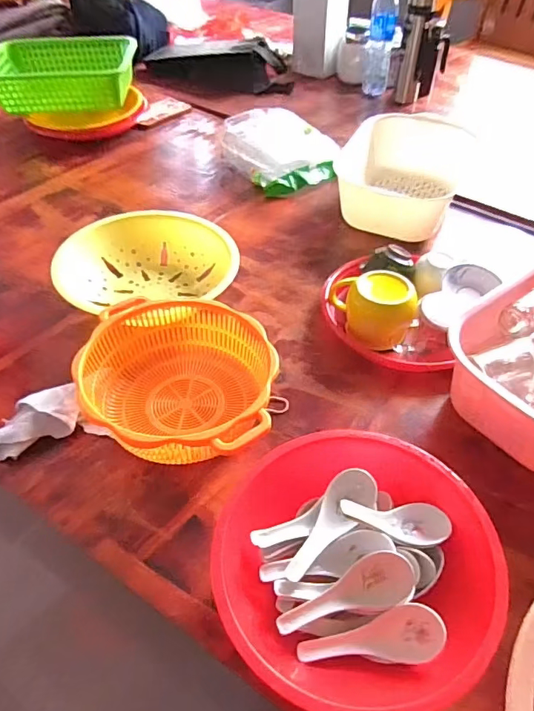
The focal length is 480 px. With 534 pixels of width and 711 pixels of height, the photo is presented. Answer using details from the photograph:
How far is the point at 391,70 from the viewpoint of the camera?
126.8 cm

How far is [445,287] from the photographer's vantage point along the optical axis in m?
0.677

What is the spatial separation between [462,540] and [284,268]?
53.2 centimetres

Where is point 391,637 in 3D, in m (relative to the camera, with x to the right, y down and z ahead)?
(0.108, 0.246, 0.385)

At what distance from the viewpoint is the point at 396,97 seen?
1.290m

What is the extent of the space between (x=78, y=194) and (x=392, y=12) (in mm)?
856

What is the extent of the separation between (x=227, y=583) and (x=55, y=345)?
455 millimetres

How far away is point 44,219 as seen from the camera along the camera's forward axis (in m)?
0.916

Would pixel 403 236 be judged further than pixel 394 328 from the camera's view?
Yes

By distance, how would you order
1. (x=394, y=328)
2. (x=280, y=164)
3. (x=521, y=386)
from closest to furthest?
1. (x=521, y=386)
2. (x=394, y=328)
3. (x=280, y=164)

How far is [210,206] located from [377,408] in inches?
21.51

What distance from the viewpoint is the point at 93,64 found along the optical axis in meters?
1.151

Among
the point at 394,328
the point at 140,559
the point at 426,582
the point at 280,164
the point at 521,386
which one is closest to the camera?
the point at 426,582

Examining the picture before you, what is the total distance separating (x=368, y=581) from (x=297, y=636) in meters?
0.079

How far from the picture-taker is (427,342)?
0.650m

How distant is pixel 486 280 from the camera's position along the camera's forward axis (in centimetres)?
67.1

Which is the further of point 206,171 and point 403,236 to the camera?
point 206,171

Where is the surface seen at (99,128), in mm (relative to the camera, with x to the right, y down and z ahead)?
(-360, -487, 1136)

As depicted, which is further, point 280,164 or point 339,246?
point 280,164

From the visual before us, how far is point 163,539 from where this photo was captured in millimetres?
486

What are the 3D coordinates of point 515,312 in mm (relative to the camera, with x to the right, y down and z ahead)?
(310, -52, 580)

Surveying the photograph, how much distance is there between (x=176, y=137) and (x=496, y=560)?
1066 mm

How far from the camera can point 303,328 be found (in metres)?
0.712
